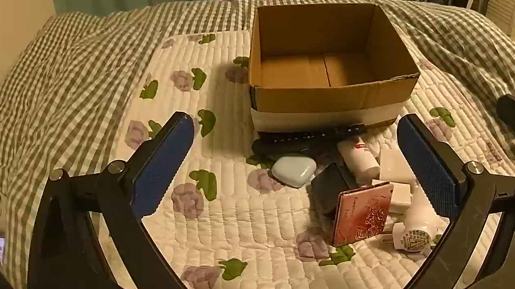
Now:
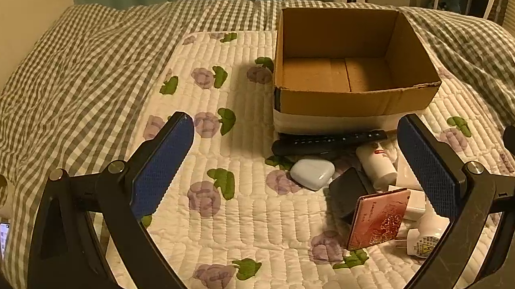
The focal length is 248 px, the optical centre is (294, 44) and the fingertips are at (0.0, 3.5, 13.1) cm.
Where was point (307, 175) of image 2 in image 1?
[288, 173]
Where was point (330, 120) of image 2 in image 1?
[310, 117]
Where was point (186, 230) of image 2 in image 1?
[173, 233]
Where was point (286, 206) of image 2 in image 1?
[269, 204]
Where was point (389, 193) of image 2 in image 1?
[371, 188]
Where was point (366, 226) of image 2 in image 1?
[349, 222]
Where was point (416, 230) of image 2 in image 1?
[402, 224]
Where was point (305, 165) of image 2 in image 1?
[286, 163]
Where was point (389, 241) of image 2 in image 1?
[375, 236]
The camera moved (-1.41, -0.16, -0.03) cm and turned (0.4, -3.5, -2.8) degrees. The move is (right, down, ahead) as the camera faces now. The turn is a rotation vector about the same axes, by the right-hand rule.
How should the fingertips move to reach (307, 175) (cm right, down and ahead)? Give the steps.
Same point in image 1: (288, 173)
Lens distortion: too large to triangulate
Estimated depth ≈ 27.9 cm
Right of the camera ≈ 1.7 cm
Down from the camera ≈ 16.5 cm
From the fingertips = (right, down, depth) − fingertips = (1.7, 16.5, 27.9) − (0.0, 3.5, 13.1) = (1.7, 13.0, 14.8) cm
Between the fingers? no
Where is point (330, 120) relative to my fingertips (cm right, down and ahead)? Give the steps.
Same point in image 1: (310, 117)
Lens distortion: too large to triangulate
Estimated depth ≈ 30.1 cm
Right of the camera ≈ 4.6 cm
Down from the camera ≈ 9.7 cm
From the fingertips = (right, down, depth) − fingertips = (4.6, 9.7, 30.1) − (0.0, 3.5, 13.1) = (4.6, 6.2, 17.0) cm
Between the fingers? no
